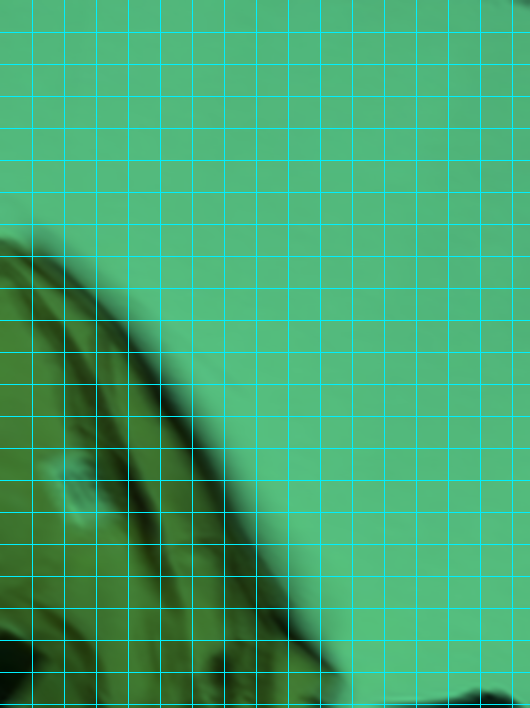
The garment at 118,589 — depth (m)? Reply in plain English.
The range from the camera to the garment at 118,589 is 0.314 m.

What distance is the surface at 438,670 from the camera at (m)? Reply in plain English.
The depth of the surface at 438,670 is 0.229 m.

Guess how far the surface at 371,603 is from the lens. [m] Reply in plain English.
The surface at 371,603 is at a depth of 0.247 m.

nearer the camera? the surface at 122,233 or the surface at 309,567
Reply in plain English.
The surface at 122,233 and the surface at 309,567 differ in depth, and the closer of them is the surface at 309,567.

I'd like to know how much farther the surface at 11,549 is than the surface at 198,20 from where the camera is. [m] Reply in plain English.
The depth of the surface at 11,549 minus the depth of the surface at 198,20 comes out to 0.076 m.

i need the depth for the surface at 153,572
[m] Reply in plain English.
The depth at the surface at 153,572 is 0.290 m.

